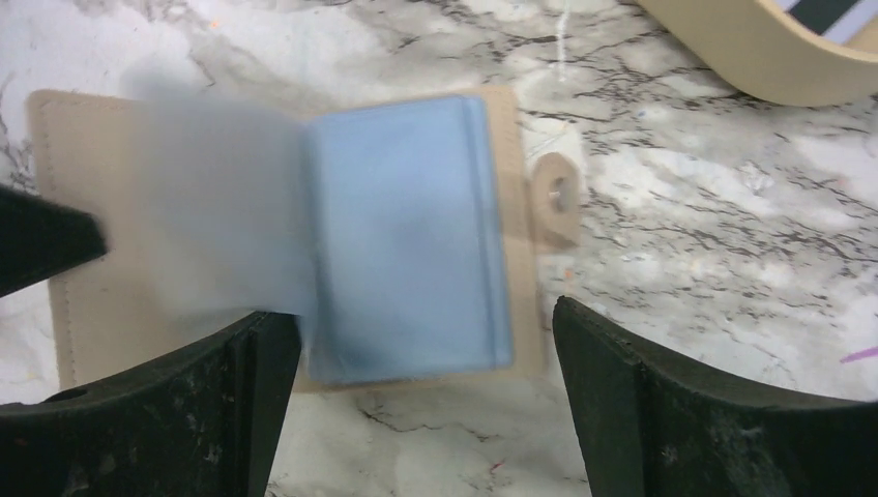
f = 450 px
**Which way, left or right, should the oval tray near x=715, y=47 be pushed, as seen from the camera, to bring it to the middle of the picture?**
Left.

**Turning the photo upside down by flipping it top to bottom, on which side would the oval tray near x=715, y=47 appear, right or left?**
Right.

